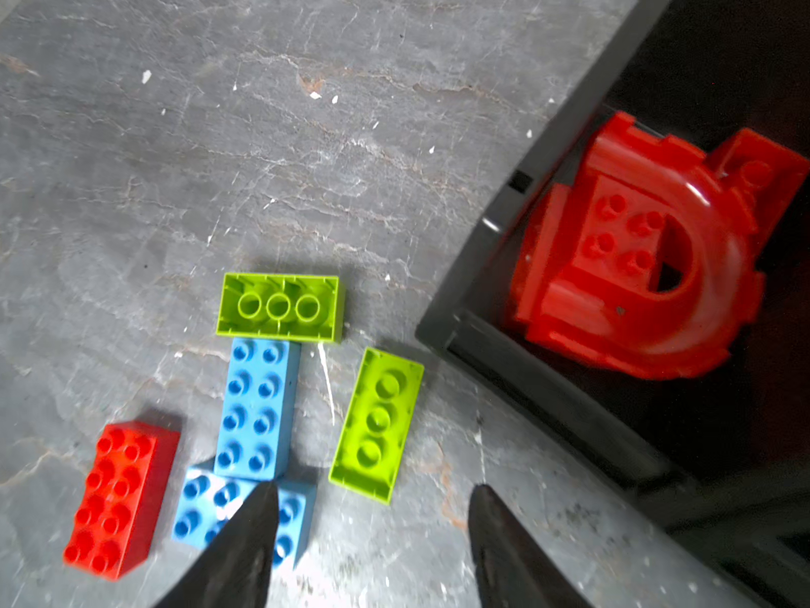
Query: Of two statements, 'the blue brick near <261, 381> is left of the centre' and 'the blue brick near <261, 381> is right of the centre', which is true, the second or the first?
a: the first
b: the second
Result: a
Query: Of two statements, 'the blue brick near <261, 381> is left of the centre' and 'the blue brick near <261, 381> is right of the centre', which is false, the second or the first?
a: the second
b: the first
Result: a
